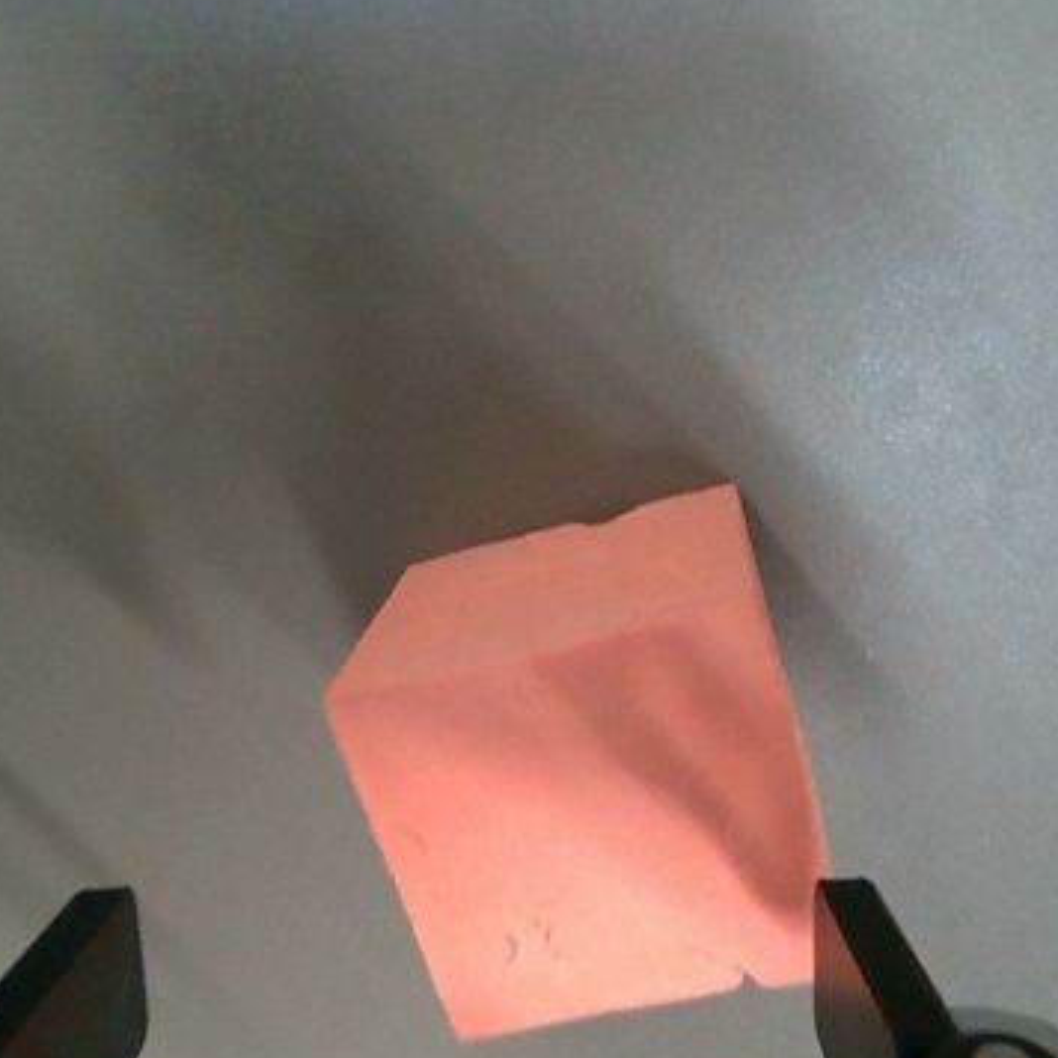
1. How wide should I open the fingers to get around the orange block? Round it.
To grasp the orange block, the gripper must open about 6cm.
2. what depth is the orange block at
Round it.
The orange block sits 16cm from the camera.
